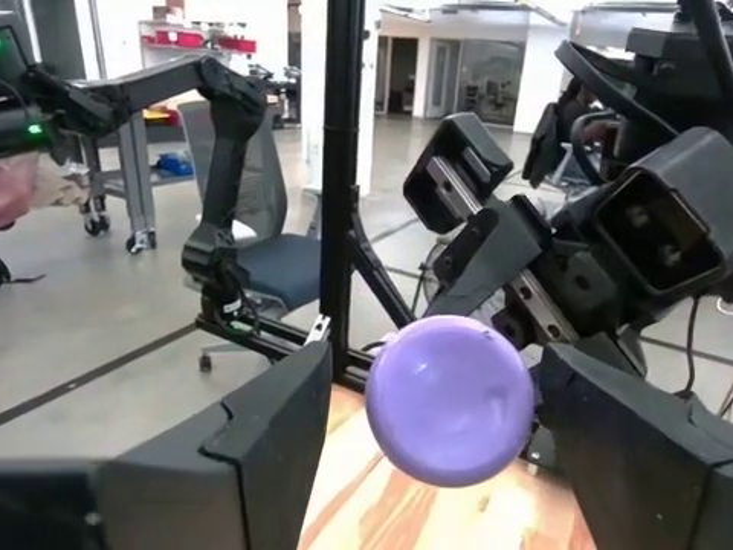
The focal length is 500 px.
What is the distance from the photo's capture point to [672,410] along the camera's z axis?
0.069 meters

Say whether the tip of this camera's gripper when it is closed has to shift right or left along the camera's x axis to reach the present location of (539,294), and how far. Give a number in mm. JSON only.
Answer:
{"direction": "right", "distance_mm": 57}

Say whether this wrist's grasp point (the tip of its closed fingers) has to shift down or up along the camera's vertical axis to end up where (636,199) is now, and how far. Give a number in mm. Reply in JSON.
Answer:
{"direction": "up", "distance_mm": 47}

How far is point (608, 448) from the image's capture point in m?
0.076

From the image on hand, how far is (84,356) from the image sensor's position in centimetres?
223.0

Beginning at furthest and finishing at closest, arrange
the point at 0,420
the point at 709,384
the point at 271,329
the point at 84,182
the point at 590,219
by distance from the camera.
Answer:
the point at 84,182 > the point at 709,384 > the point at 0,420 > the point at 271,329 > the point at 590,219

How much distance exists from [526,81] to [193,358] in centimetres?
418.8

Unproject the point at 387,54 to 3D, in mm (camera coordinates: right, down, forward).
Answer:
(214, -2234, 5006)

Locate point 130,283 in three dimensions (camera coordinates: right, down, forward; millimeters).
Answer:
(-1365, 49, 2937)

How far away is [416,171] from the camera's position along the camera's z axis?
243mm

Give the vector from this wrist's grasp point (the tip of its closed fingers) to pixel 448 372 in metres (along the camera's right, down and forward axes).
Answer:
(0.000, 0.000, -0.014)

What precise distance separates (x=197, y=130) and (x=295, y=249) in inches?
22.84

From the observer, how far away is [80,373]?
2.108m

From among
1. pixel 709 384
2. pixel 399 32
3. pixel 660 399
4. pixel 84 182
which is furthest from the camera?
pixel 399 32

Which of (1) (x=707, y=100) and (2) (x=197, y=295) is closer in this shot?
(1) (x=707, y=100)

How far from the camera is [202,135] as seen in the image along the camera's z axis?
1.725m

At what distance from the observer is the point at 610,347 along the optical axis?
18.1cm

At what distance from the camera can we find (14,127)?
1.479ft

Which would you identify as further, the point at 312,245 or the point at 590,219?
the point at 312,245

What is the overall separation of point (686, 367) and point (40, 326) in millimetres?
3191

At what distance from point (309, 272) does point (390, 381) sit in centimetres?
174.8

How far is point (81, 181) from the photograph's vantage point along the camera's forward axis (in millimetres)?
3313

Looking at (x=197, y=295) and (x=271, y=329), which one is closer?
(x=271, y=329)

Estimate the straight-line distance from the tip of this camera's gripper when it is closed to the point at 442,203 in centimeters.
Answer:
14.7

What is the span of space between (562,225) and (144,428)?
1.927m

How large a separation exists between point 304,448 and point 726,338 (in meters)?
3.313

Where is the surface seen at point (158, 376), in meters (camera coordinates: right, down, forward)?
(-0.871, 0.426, 2.115)
